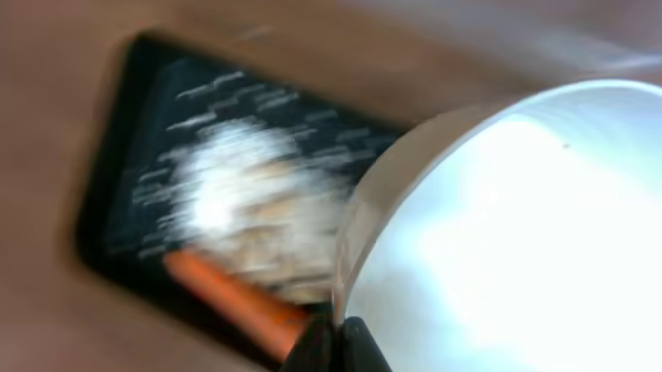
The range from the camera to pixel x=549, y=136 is 12.8 cm.
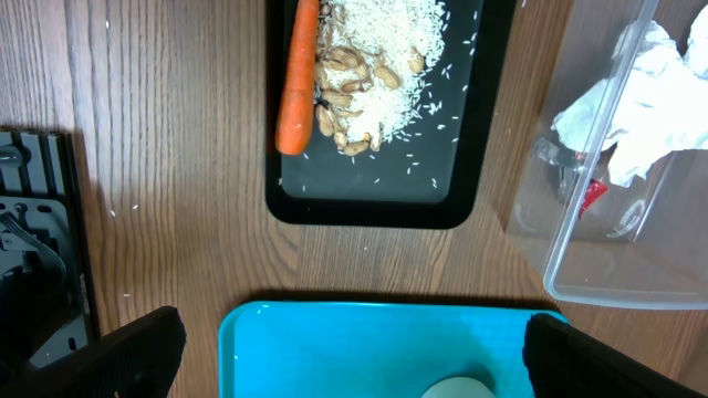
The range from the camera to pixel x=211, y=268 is 37.0 cm.
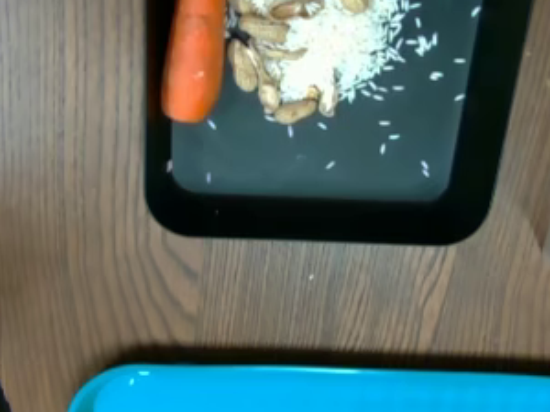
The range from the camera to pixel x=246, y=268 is 37.4 cm.
